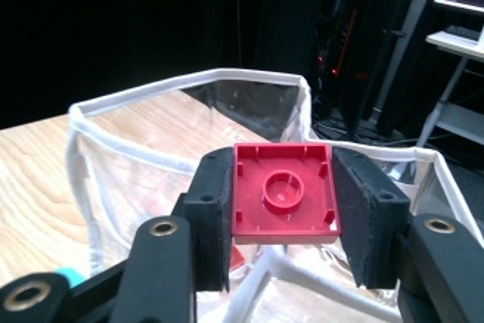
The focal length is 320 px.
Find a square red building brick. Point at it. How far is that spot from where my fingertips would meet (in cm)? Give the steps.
Where the fingertips would meet: pixel (281, 169), depth ≈ 11.2 cm
Square red building brick: pixel (284, 190), depth ≈ 10.2 cm
Ahead = object depth - fingertip depth = 10.2 - 11.2 = -1.0 cm
Right of the fingertips ≈ 0.0 cm
Down from the fingertips ≈ 0.6 cm
Straight-line distance = sqrt(ahead^2 + right^2 + down^2) = sqrt((-1.0)^2 + 0.0^2 + 0.6^2) = 1.2 cm
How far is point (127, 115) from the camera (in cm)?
24.9
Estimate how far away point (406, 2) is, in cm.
149.6
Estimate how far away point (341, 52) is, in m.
2.022
